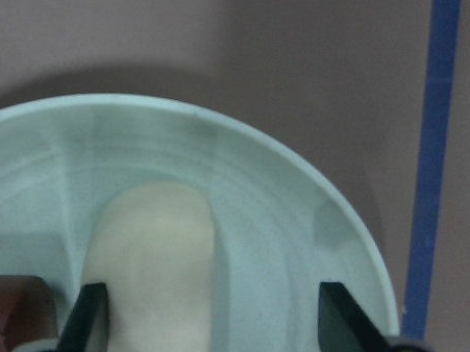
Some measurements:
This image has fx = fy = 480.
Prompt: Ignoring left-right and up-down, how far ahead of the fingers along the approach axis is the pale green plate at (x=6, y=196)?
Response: 1.5 centimeters

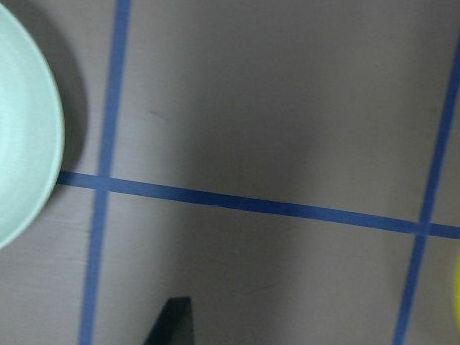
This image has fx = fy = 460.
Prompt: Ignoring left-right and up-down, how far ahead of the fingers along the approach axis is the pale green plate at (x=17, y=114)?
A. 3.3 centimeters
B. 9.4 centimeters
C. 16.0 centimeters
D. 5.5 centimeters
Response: C

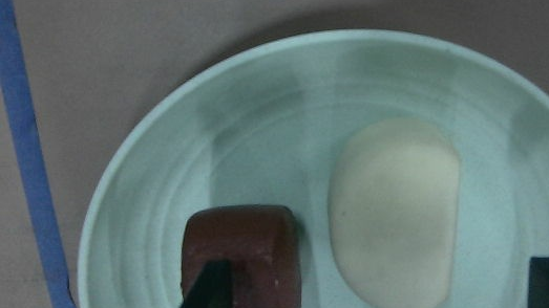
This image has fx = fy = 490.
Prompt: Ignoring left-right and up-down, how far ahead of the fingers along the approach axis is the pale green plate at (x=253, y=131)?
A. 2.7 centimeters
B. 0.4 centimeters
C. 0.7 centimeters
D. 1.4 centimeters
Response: A

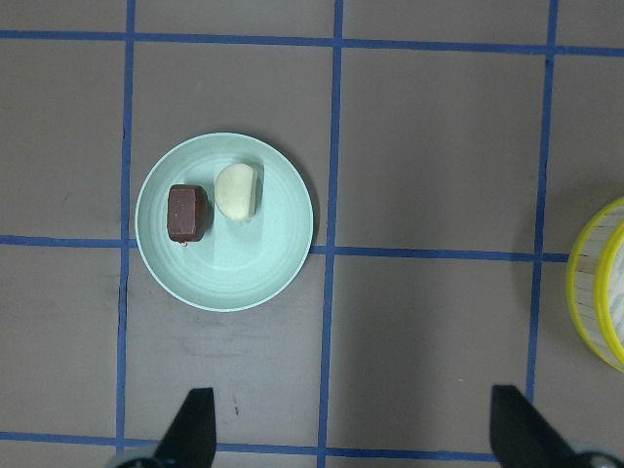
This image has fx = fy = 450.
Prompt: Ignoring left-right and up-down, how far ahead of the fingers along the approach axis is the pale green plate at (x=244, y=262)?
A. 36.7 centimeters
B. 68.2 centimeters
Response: A

